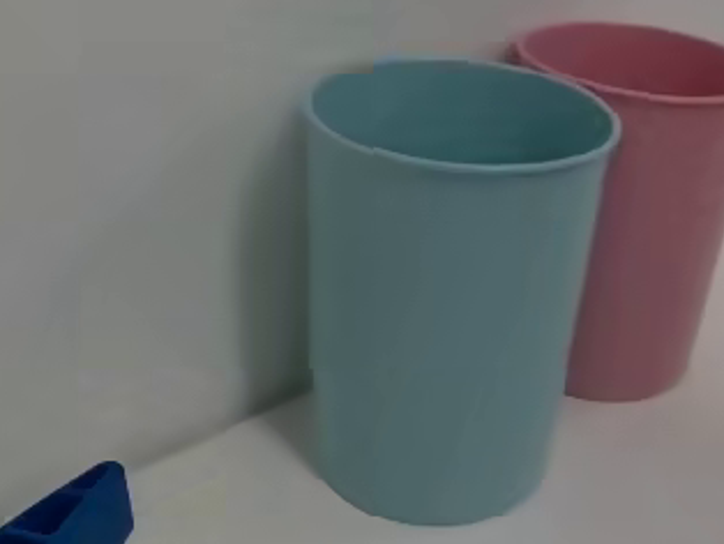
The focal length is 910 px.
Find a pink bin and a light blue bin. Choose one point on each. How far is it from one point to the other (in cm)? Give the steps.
Pink bin: at (685, 121), depth ≈ 53.4 cm
Light blue bin: at (450, 245), depth ≈ 42.0 cm
Difference in the image plane ≈ 15.2 cm
Depth difference = 53.4 - 42.0 = 11.4 cm
Total distance = sqrt(difference in the image plane^2 + depth difference^2) = sqrt(15.2^2 + 11.4^2) = 19.0 cm
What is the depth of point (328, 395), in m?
0.507
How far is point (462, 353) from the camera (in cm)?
45.3
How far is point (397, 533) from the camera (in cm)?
50.9
